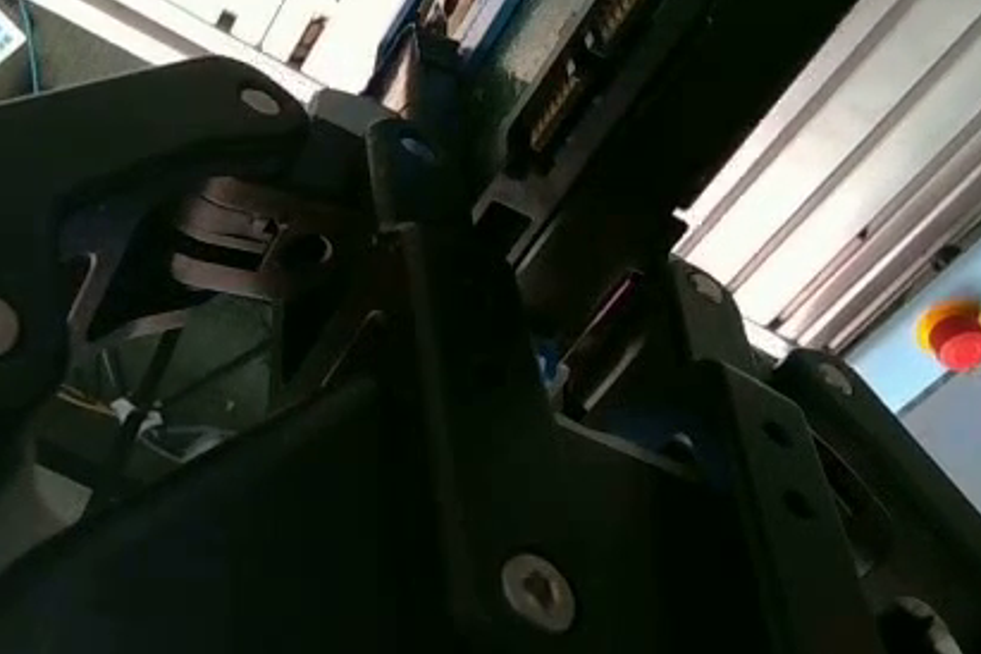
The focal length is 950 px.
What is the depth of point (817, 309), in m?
0.559
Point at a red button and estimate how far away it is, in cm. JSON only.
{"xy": [960, 340], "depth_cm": 49.1}
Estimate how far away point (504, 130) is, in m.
0.126
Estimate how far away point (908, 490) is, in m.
0.105
